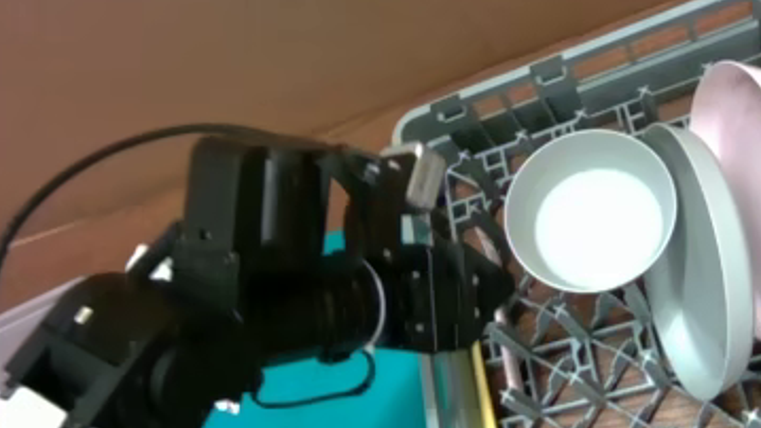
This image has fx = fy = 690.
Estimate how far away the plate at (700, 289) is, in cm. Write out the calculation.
Real size ≈ 17.2 cm
Edge pixels: (687, 132), (706, 398)
Apparent size = √((706 − 687)² + (398 − 132)²) = 267 px
Distance = focal length × real size ÷ apparent size = 690 × 17.2 ÷ 267 = 44.4 cm
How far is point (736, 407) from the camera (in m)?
0.51
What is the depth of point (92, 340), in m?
0.29
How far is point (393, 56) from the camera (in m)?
0.71
